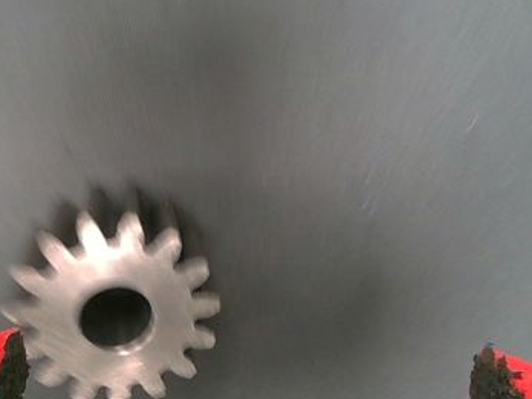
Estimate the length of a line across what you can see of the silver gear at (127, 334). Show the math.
Real size: about 4.2 cm
Endpoints: (76, 232), (158, 396)
Apparent size = sqrt((158 - 76)^2 + (396 - 232)^2) = 183 px
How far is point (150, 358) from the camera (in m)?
0.12
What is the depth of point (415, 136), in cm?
14.3
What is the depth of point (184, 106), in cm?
13.3
